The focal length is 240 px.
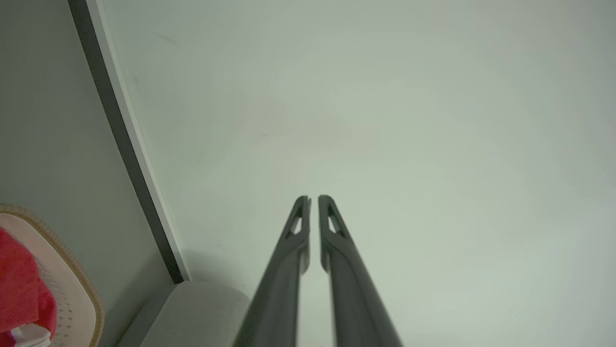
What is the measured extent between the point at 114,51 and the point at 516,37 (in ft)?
2.785

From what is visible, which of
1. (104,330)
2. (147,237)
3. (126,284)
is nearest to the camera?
(104,330)

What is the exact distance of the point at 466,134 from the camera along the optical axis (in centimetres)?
55.6

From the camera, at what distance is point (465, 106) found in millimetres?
526

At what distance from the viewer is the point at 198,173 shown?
633mm

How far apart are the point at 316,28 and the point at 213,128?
32.1cm

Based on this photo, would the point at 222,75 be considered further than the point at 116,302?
No

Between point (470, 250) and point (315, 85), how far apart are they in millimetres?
688

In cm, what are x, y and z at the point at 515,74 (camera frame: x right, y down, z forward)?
(45.0, -23.8, 48.7)

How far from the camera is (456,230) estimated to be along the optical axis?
0.695 m

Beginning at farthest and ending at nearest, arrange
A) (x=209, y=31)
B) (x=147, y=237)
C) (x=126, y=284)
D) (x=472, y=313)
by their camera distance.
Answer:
1. (x=472, y=313)
2. (x=147, y=237)
3. (x=126, y=284)
4. (x=209, y=31)

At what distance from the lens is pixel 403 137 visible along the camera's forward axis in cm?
56.6

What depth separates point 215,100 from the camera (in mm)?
537

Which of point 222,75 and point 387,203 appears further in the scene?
point 387,203

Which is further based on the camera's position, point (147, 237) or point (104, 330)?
point (147, 237)

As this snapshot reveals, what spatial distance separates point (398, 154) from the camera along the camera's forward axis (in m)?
0.589

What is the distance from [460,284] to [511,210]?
320 mm

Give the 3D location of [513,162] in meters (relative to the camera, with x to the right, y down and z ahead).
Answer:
(0.525, -0.055, 0.582)

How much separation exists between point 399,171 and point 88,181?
74.6 cm

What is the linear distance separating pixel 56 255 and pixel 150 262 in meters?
0.445

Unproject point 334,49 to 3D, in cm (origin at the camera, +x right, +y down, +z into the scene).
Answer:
(5.5, -27.8, 47.9)

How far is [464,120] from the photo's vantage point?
1.776 feet

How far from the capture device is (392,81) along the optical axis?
507 millimetres
